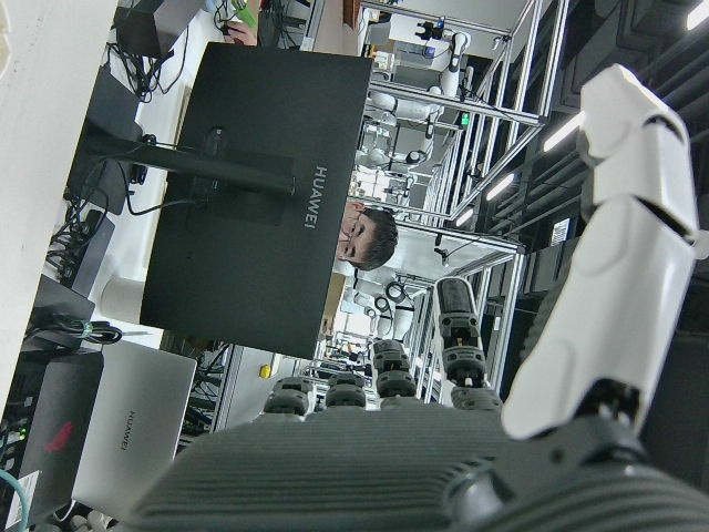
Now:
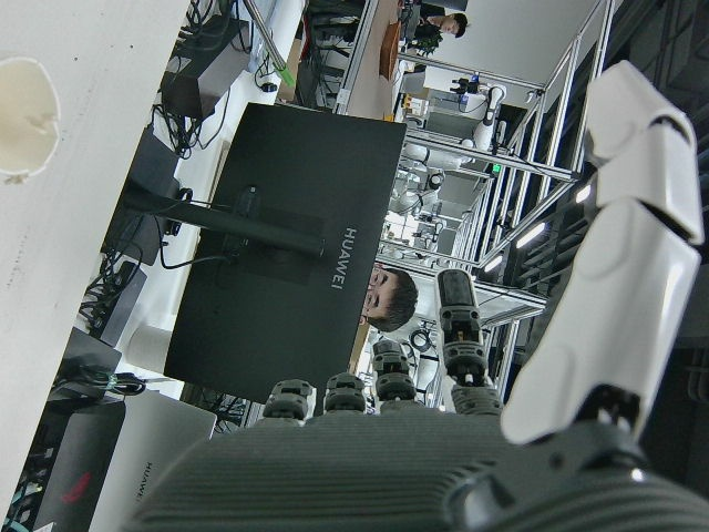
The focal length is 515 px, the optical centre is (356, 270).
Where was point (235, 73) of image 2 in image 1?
[192, 11]
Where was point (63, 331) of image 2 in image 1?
[32, 277]
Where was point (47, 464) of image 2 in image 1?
[27, 413]
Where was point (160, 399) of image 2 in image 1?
[138, 349]
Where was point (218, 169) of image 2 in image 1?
[181, 114]
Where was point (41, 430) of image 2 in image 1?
[18, 380]
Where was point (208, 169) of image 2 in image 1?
[171, 116]
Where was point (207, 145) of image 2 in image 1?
[168, 90]
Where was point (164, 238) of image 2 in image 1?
[130, 187]
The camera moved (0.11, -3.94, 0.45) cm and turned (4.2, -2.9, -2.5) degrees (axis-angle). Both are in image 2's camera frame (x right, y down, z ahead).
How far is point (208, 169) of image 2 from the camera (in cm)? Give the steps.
In image 1: (171, 116)
Lens distortion: small
Without the rotation = (171, 116) rotated by (-4.2, 2.9, 2.5) degrees = (209, 151)
Disparity in y = 151 - 169 = -18 px
Pixels from centre = 151 - 270 = -119 px
Depth = (focal length · move down - pixels from centre · move ahead) / disparity = (515 · (-3.94) - (-119) · 0.45) / (-18) = (-2029.1 - (-53.55)) / (-18) = -1975.55 / (-18) = 109.8 cm
